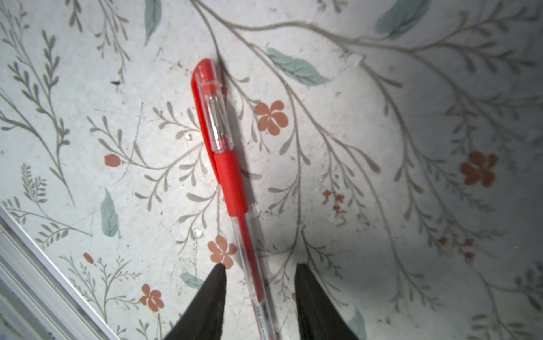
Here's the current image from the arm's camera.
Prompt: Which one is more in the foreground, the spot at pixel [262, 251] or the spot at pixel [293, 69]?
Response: I'd say the spot at pixel [293, 69].

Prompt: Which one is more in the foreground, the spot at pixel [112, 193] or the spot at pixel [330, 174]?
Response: I'd say the spot at pixel [330, 174].

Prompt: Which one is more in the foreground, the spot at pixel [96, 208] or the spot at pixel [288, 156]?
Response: I'd say the spot at pixel [288, 156].

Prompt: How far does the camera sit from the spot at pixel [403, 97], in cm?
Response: Estimated at 7.7 centimeters.

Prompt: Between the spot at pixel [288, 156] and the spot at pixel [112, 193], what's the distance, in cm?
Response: The distance is about 10.4 centimeters.

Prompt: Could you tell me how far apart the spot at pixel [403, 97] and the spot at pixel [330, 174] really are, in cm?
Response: My estimate is 4.0 centimeters.

